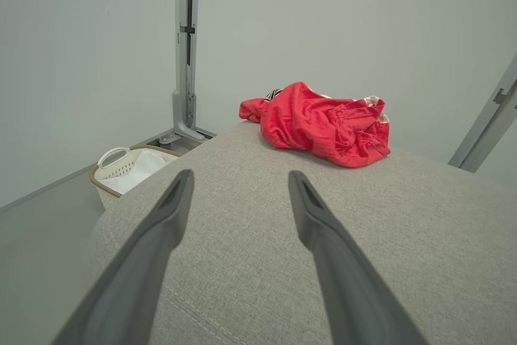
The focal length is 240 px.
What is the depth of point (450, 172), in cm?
40.5
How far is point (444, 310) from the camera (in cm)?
20.3
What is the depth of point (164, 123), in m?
1.000
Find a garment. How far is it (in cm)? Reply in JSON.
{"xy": [320, 125], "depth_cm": 37.8}
